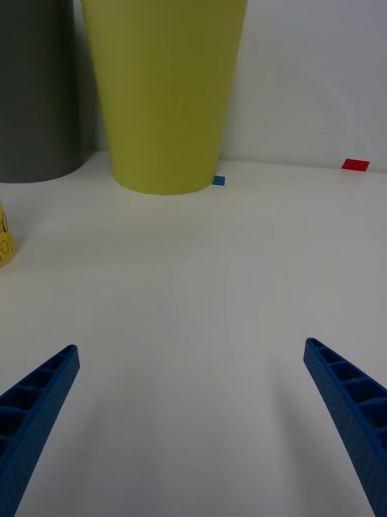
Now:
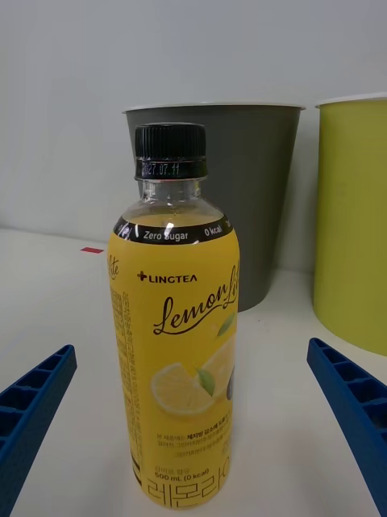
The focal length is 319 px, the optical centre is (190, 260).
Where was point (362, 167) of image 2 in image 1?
[103, 41]
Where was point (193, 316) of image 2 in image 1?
out of view
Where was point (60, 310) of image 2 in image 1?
out of view
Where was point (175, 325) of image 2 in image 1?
out of view
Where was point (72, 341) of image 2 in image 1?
out of view
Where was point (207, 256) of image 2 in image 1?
out of view
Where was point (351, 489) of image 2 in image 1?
[93, 252]
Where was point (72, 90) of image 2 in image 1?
out of view
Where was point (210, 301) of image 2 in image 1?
out of view
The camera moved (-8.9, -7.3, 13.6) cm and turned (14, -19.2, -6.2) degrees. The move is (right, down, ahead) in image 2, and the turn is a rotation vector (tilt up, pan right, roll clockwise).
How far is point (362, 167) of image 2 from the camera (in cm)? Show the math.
In image 1: (103, 41)
Lens distortion: too large to triangulate
Depth by eye ≈ 25.9 cm
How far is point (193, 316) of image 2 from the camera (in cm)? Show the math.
In image 1: out of view, so can't triangulate
Depth by eye ≈ 13.0 cm
